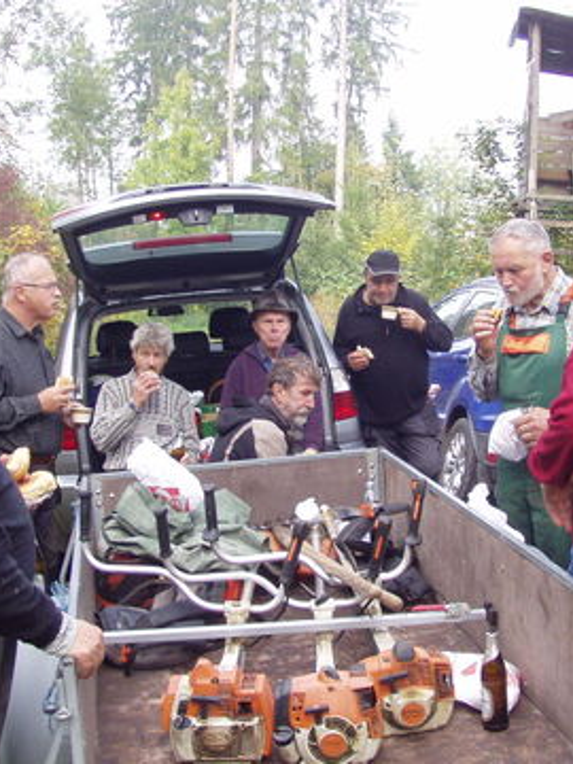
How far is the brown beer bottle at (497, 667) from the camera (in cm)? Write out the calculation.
Endpoints: (488, 603), (496, 731)
Physical span ≈ 36.0 cm
Span in pixels = sqrt((496 - 488)^2 + (731 - 603)^2) = 128 px
Focal length ≈ 840 px
Distance from the camera = focal length * physical span / span in pixels = 840 * 36.0 / 128 = 236.2 cm
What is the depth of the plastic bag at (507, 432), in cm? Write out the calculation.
Endpoints: (511, 409), (511, 462)
Physical span ≈ 21.4 cm
Span in pixels = 462 - 409 = 53 px
Distance from the camera = focal length * physical span / span in pixels = 840 * 21.4 / 53 = 339.2 cm
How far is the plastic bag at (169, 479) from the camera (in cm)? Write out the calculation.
Endpoints: (131, 450), (202, 504)
Physical span ≈ 35.3 cm
Span in pixels = sqrt((202 - 131)^2 + (504 - 450)^2) = 89 px
Distance from the camera = focal length * physical span / span in pixels = 840 * 35.3 / 89 = 333.2 cm
